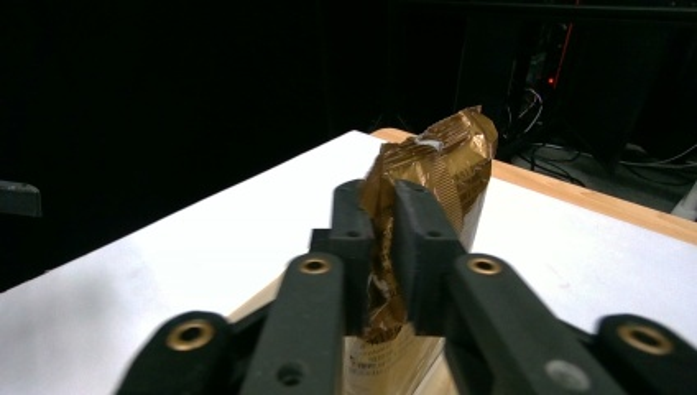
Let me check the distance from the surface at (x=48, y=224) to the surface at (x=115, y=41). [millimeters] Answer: ~502 mm
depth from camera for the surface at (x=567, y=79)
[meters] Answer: ~1.719 m
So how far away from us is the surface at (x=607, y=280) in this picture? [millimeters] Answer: ~298 mm
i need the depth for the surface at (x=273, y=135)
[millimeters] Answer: ~1273 mm
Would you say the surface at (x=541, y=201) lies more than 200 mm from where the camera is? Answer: Yes
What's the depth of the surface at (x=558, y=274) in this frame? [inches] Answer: ~12.2 in
